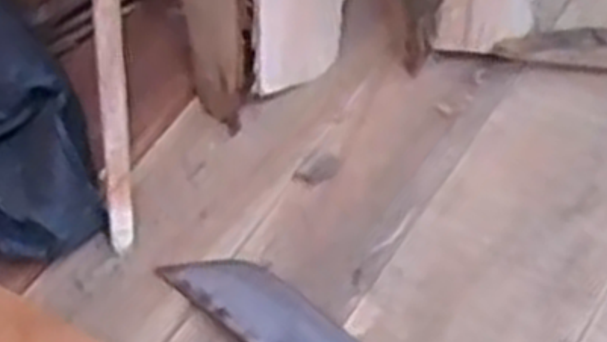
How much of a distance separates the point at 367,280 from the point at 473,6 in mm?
198

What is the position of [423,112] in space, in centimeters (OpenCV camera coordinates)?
(7.8, -3.8, 78.2)

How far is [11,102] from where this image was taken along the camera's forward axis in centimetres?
73.4

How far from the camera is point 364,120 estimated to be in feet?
2.576

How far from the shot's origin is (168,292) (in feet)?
2.381

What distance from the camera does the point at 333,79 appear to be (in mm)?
810

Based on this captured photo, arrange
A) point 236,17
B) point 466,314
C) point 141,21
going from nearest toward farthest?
point 466,314
point 236,17
point 141,21

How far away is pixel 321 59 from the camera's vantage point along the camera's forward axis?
2.652 feet

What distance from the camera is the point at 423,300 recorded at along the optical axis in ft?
2.277

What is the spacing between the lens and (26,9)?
0.843 m

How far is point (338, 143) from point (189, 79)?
116 millimetres

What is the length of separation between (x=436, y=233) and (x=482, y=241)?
0.094ft

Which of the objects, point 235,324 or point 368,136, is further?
point 368,136

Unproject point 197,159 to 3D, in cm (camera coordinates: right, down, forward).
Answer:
(-6.8, -0.7, 78.8)

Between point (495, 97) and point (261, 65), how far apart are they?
0.499 feet

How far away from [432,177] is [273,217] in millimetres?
102

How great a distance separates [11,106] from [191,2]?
0.448ft

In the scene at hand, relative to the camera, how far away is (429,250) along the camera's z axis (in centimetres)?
71.6

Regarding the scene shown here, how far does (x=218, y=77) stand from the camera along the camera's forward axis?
790mm

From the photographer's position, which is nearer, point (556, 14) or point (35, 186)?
point (35, 186)

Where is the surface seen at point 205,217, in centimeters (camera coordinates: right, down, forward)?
(-6.1, 2.9, 75.8)

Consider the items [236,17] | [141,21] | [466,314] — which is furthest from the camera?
[141,21]
